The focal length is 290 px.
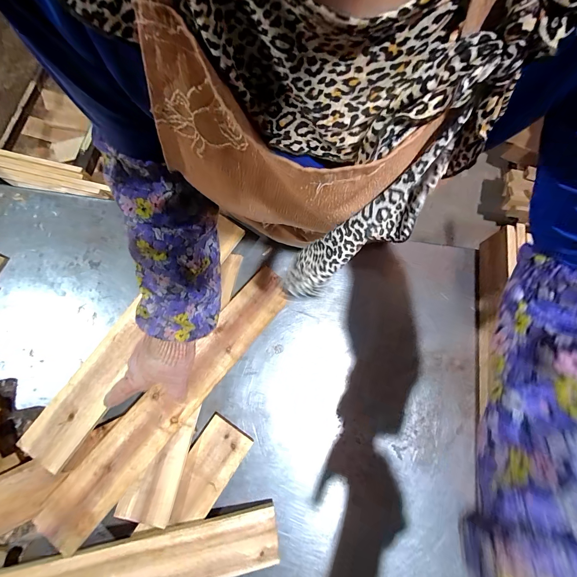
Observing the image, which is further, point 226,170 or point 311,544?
point 311,544

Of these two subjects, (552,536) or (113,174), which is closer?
(552,536)

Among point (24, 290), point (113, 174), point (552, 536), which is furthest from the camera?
point (24, 290)

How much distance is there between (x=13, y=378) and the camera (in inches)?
19.75

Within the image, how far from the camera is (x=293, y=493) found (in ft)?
1.562

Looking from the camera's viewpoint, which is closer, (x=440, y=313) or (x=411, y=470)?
(x=411, y=470)

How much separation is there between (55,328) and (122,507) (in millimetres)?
327

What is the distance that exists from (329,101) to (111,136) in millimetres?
205

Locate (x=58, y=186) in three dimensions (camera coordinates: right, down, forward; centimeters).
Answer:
(-59.6, -26.4, 74.3)

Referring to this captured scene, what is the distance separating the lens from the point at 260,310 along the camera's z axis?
508 millimetres

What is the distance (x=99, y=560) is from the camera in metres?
0.402

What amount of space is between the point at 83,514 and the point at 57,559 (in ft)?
0.180

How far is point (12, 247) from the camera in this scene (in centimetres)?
56.0

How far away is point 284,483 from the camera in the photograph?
0.482 m

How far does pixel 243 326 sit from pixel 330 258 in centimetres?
30.2

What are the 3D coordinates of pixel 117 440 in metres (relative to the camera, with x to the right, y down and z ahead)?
(-0.261, 0.231, 0.436)

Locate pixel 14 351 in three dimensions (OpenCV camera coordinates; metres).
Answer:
(-0.490, 0.112, 0.512)

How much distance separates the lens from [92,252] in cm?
56.4

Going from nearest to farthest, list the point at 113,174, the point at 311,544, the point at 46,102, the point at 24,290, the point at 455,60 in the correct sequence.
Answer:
the point at 455,60 → the point at 113,174 → the point at 311,544 → the point at 24,290 → the point at 46,102

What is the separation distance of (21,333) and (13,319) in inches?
1.35

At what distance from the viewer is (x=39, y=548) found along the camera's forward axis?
43.7 cm

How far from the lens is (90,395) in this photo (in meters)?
0.463

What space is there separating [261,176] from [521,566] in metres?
0.321
